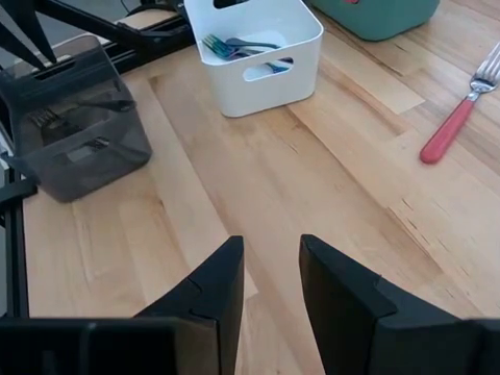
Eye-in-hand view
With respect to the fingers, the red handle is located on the right.
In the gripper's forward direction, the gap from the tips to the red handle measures 23.8 cm.
